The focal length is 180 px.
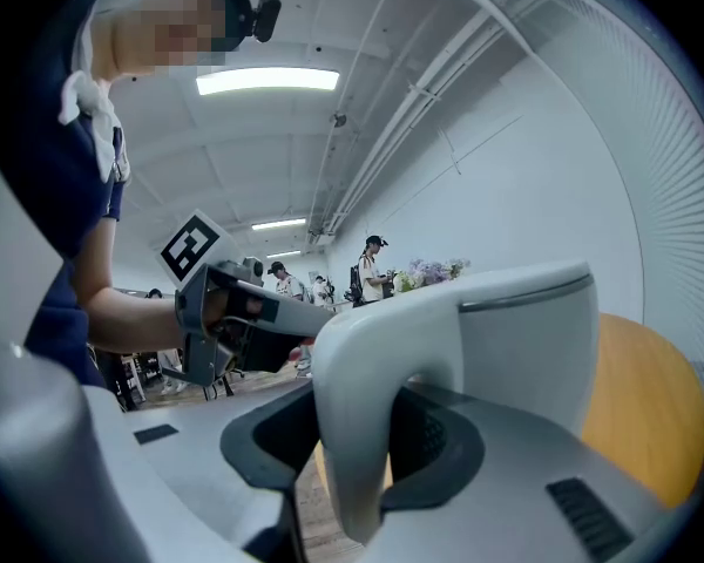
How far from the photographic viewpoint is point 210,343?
4.77 inches

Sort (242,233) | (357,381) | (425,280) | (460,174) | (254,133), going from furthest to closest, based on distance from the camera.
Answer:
(242,233) > (254,133) > (460,174) > (425,280) > (357,381)

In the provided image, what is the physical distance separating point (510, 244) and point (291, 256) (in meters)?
5.438

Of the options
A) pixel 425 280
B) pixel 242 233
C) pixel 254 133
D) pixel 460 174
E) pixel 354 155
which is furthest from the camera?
pixel 242 233

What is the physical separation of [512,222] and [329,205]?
395.2 centimetres

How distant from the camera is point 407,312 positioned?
8.0 centimetres

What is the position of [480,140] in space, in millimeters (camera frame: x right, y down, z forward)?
(1297, -1456, 1277)

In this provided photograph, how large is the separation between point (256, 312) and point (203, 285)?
0.156 ft

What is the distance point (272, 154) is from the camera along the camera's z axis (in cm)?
260.6

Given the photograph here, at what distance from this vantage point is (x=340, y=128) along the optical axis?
93.08 inches

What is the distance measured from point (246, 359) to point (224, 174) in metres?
3.927

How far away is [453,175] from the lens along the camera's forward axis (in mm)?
1714

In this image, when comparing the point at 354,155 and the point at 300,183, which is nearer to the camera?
the point at 354,155

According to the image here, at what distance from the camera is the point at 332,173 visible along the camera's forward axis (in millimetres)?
3388

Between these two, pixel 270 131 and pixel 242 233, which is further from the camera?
pixel 242 233

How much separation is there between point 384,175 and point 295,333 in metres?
3.471

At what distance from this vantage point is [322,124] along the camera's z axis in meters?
2.287

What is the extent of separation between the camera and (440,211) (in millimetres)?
2018

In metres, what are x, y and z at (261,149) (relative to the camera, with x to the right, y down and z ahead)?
(-1.547, -2.244, 2.426)

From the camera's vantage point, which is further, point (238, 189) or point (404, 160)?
point (238, 189)

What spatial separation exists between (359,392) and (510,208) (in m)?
1.946

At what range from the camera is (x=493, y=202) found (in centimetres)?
135.3

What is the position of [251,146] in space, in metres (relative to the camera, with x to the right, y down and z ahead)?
(-1.662, -2.244, 2.297)
